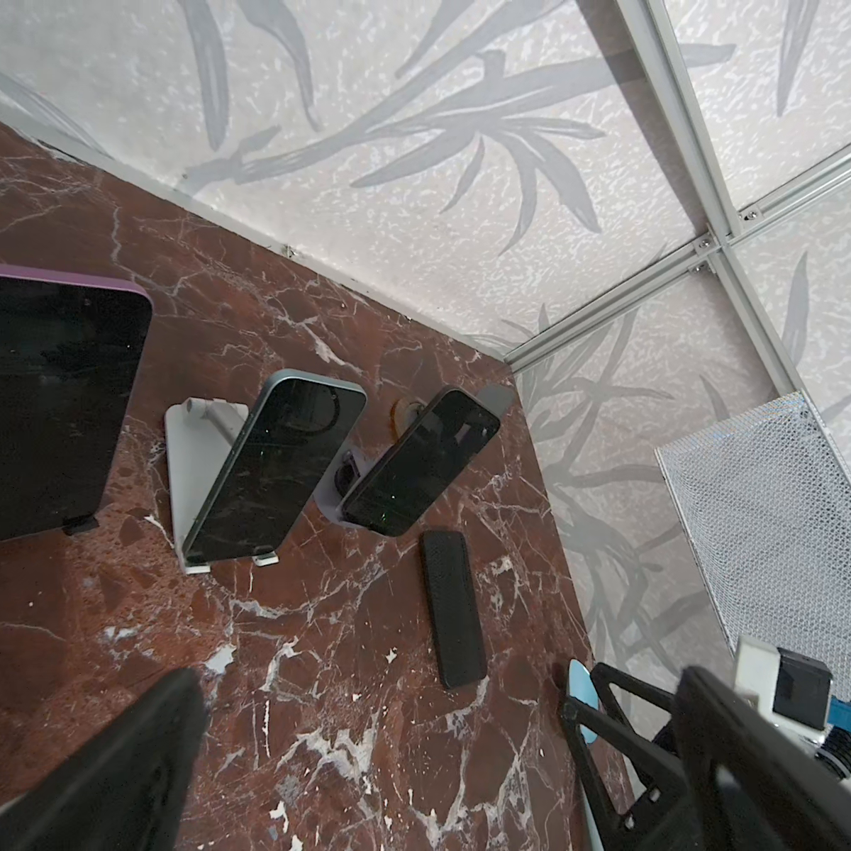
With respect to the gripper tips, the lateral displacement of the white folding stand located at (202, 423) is 7.0 inches left.
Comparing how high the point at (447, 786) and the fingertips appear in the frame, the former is lower.
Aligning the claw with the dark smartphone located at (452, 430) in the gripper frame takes 0.6 inches right and 3.7 inches down.
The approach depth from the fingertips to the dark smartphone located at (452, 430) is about 11.5 inches.
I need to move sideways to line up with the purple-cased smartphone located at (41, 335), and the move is 6.4 inches left.
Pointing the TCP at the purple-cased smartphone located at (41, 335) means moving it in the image up.
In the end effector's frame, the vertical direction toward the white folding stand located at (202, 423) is down.
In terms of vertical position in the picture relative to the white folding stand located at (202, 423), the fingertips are further down.
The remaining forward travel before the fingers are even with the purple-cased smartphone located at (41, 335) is 5.2 inches.
